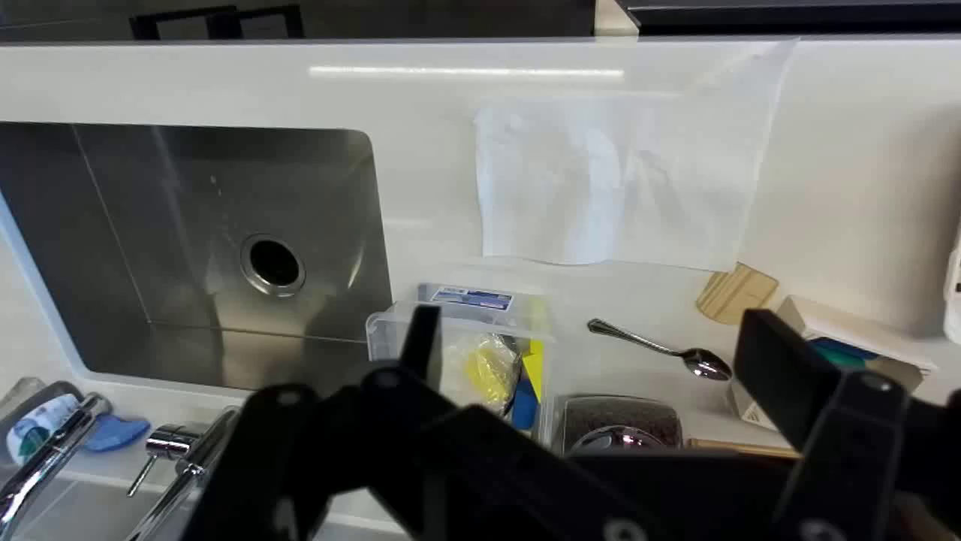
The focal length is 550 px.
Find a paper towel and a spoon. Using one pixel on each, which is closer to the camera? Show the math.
Paper towel: pixel (619, 171), depth ≈ 55.5 cm
Spoon: pixel (706, 365), depth ≈ 63.8 cm
Depths: 55.5 < 63.8
Closer to the camera: paper towel
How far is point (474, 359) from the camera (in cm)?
68.1
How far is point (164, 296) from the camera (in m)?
0.862
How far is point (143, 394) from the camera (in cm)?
90.0
